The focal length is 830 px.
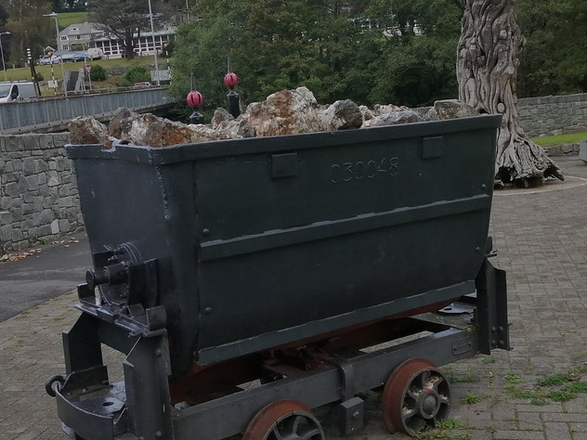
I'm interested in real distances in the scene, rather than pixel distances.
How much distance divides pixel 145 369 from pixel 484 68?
13.4m

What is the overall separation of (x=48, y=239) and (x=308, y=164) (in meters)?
9.80

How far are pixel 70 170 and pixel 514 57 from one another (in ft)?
27.6

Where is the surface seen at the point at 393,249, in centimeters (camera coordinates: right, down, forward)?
(53, 16, 442)

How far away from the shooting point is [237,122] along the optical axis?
4.37 m

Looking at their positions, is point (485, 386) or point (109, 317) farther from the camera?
point (485, 386)

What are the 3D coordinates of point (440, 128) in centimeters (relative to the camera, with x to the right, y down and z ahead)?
(79, -49, 447)

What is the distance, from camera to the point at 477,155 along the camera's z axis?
185 inches

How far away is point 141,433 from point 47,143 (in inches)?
406

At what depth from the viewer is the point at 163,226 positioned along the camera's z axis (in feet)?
11.9

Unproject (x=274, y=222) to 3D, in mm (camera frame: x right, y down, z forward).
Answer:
(-90, 11, 3893)

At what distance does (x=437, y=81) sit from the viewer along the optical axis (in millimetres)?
46495

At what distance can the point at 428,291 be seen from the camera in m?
4.70

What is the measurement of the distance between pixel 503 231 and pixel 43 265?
639 cm

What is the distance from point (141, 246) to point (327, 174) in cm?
96

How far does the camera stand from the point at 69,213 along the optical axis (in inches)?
539

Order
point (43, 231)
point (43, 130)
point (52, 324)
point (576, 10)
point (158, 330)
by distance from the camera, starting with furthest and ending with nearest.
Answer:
point (576, 10) → point (43, 130) → point (43, 231) → point (52, 324) → point (158, 330)

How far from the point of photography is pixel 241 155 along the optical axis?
3.72 metres

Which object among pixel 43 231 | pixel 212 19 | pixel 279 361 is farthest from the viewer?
pixel 212 19

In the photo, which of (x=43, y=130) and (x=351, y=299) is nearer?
(x=351, y=299)

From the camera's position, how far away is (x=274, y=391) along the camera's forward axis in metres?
4.17

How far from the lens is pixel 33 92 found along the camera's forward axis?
4697cm

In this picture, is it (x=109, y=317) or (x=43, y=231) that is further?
(x=43, y=231)
